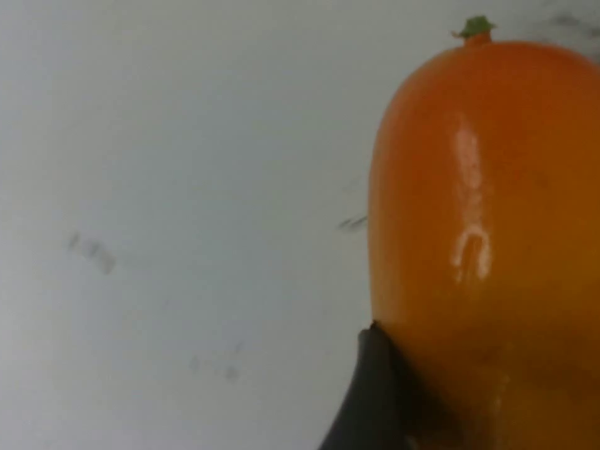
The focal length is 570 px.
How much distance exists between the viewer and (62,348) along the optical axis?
19.7cm

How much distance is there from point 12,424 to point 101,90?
11.9 cm

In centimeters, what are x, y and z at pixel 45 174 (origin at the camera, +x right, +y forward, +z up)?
(-8.5, 19.2, 1.7)

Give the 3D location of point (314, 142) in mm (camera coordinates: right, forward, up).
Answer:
(5, 195, 28)

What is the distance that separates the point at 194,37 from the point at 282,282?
0.287ft

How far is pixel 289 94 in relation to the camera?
19.3cm

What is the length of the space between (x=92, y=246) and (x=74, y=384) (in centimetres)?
4.9

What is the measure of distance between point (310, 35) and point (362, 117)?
1.26 inches

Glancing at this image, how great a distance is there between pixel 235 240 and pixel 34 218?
0.221ft

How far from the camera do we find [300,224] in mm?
197

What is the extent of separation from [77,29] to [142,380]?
4.72 inches

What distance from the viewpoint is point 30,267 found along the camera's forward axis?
195mm

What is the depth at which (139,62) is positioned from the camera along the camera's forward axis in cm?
19.0

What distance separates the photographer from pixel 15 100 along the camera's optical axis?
190 mm

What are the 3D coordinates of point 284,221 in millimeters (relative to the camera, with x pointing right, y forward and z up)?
(-5, 197, 1)

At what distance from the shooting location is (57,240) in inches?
7.66

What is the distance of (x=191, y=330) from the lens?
199 millimetres

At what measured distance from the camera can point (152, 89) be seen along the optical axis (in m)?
0.191
